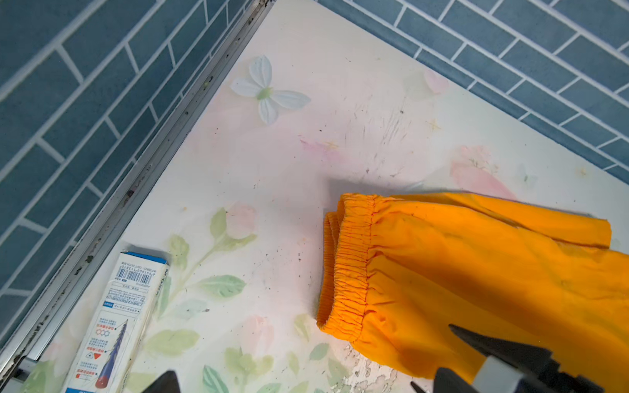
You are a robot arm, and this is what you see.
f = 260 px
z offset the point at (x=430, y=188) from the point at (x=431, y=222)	3.2in.
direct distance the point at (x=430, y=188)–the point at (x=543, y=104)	12.0in.
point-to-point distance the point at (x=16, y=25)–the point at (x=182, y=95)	8.5in.
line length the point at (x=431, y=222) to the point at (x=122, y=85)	16.4in.
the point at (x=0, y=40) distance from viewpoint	7.7in.
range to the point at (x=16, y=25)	8.0in.
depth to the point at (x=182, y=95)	16.4in.
